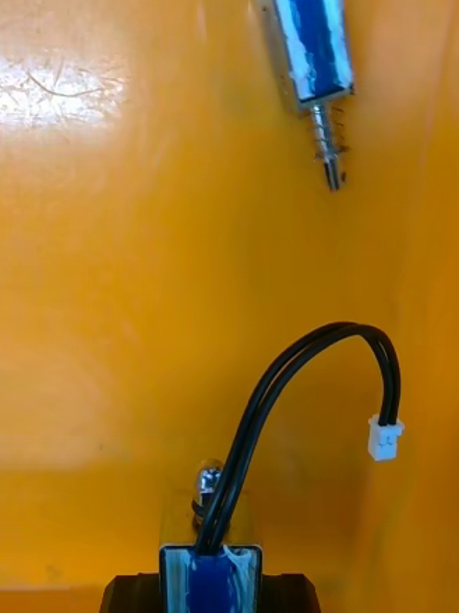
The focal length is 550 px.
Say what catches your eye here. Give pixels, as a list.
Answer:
- black cable (295, 365)

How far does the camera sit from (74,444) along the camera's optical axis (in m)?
0.173

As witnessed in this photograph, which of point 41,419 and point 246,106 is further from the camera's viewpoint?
point 41,419

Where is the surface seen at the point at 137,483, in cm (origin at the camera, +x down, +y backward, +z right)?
(5.9, -18.0, -3.1)

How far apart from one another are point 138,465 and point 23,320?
6.1 centimetres

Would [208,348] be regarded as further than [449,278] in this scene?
Yes

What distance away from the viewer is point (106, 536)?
186 millimetres

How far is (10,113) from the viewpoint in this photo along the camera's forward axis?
0.140 meters

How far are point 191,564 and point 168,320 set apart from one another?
86 mm

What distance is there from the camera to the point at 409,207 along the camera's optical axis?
0.522 ft

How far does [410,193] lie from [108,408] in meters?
0.110

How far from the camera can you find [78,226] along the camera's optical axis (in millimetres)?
151

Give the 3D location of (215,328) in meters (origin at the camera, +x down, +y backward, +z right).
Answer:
(0.007, -0.165, -0.004)

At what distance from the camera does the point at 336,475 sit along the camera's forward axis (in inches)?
7.38

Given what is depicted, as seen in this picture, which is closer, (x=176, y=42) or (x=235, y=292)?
(x=176, y=42)

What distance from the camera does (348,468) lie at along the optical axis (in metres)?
0.187

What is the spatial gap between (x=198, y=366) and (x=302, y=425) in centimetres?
4.1

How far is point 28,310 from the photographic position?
0.157m
